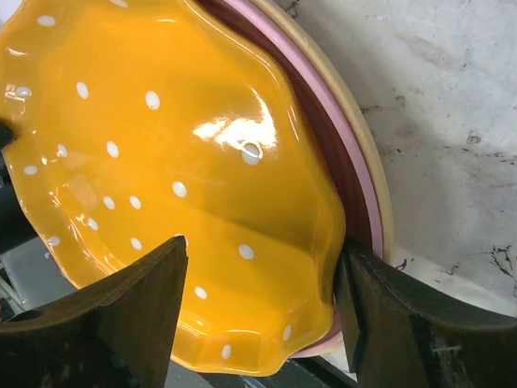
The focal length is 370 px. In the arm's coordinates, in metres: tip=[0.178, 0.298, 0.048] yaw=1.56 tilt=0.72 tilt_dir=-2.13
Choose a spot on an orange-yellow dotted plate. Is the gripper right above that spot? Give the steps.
Orange-yellow dotted plate: pixel (158, 126)
Spot straight below the gripper: (270, 237)
Offset right in the picture ≈ -0.056 m
Offset up in the picture ≈ 0.039 m
Picture right, in the arm's axes = (cos(yaw), sin(yaw)) = (cos(1.56), sin(1.56)) = (0.011, 1.000)
Picture up, in the arm's axes = (-sin(yaw), cos(yaw)) = (-1.000, 0.011)
Move = offset right * picture right + offset up * picture up = -0.056 * (0.011, 1.000) + 0.039 * (-1.000, 0.011) = (-0.040, -0.056) m
Target = tip + move = (0.178, 0.298) + (-0.040, -0.056) = (0.138, 0.242) m
Distance to move = sqrt((-0.040)^2 + (-0.056)^2) = 0.069 m
Lined up (within 0.02 m)? 0.069 >= 0.02, so no
